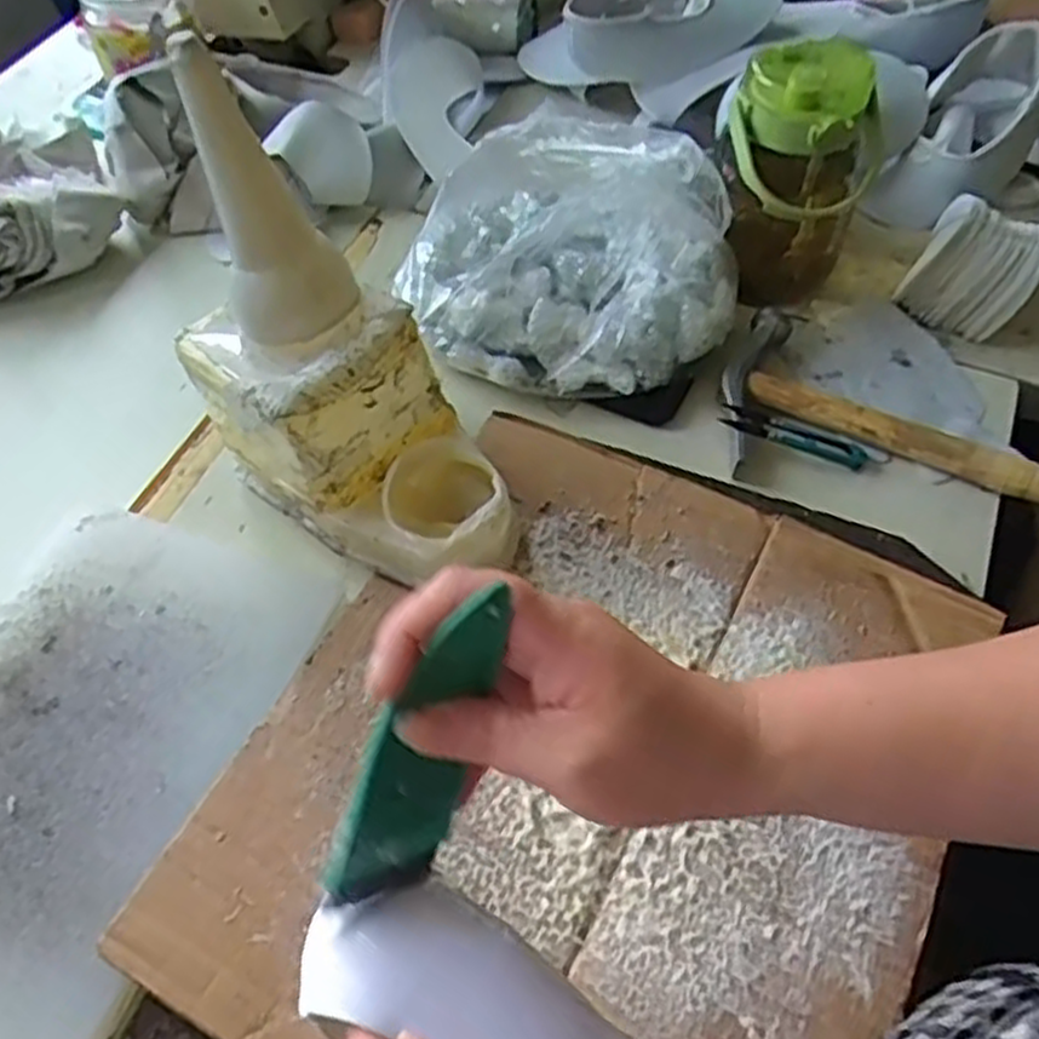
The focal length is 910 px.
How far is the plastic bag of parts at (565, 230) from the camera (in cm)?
64.3
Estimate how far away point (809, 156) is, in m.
0.625
